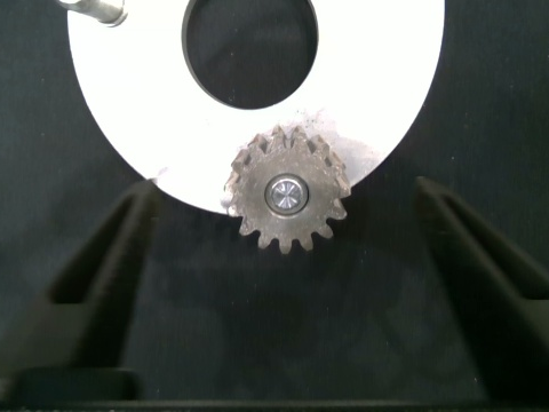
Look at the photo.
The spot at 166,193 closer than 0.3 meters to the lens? yes
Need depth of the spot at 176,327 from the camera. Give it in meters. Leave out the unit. 0.184
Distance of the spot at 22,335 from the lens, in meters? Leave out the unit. 0.067
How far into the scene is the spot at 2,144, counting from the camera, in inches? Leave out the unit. 6.2
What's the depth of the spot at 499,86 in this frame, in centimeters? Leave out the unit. 14.5
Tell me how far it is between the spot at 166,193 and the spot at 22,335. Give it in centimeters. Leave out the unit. 10.0
